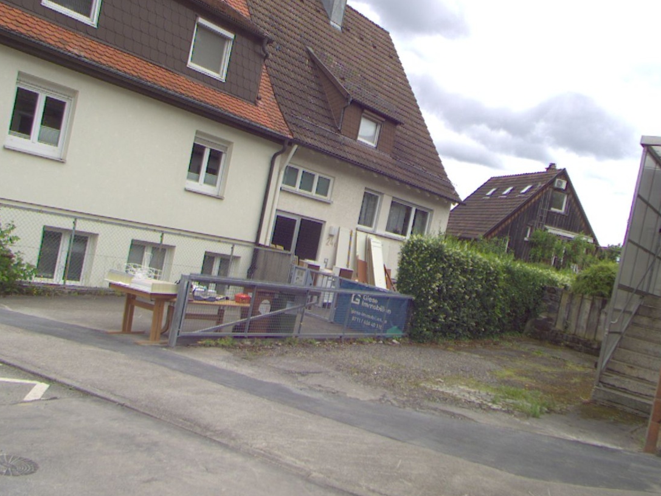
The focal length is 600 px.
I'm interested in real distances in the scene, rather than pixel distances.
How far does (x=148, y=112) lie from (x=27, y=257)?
4111mm

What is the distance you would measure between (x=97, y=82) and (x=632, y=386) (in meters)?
11.7

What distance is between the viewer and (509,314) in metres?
16.4

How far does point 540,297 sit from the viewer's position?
1722 cm

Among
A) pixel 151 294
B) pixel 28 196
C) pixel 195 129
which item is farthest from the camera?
pixel 195 129

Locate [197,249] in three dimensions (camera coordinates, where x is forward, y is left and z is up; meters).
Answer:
(15.60, 3.46, -0.03)

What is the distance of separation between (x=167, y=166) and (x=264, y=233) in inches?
144

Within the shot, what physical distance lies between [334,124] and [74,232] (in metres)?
9.18

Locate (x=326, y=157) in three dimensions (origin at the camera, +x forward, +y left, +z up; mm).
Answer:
(18066, 106, 2619)

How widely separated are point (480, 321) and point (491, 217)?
24.6 metres

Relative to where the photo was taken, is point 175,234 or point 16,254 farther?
point 175,234

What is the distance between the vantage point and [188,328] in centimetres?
1005

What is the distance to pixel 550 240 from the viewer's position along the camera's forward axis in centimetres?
3560

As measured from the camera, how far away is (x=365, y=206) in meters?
21.0

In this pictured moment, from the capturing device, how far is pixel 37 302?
10.2 metres

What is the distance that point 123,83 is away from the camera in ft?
42.9

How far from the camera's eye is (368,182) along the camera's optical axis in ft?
66.5

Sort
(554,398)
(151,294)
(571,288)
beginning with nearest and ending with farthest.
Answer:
(151,294) → (554,398) → (571,288)

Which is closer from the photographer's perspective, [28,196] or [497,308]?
[28,196]

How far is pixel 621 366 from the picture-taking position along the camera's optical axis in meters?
9.57

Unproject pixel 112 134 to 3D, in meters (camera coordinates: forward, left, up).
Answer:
(13.40, 4.84, 2.44)

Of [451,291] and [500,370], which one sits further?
[451,291]

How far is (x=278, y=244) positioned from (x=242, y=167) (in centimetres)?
227
